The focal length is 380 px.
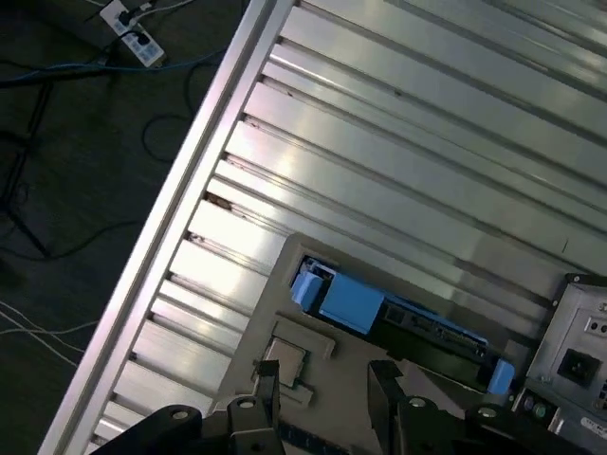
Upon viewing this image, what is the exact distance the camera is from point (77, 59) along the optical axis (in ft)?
3.802

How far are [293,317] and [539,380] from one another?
0.220m

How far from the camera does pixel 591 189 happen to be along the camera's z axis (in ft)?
1.142

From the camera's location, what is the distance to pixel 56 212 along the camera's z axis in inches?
45.93

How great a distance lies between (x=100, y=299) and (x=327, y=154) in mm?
1084

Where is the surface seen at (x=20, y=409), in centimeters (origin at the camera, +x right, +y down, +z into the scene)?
(-88.1, 55.6, 116.8)

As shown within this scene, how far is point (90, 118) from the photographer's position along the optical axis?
1.176 meters

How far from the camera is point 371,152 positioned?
34.8cm

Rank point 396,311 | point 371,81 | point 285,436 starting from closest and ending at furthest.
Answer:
point 396,311
point 285,436
point 371,81

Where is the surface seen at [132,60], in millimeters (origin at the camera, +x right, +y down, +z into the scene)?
(-537, -546, 1187)

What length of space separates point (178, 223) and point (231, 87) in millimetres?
136

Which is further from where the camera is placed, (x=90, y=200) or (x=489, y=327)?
(x=90, y=200)

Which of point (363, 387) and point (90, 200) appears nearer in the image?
point (363, 387)

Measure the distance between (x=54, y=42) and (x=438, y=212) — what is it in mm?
1337

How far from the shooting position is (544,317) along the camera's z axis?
0.343m

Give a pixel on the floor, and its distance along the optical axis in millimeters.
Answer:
[56,190], 1168 millimeters

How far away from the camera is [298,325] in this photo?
0.322 m

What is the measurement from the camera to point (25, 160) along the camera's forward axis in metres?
1.155
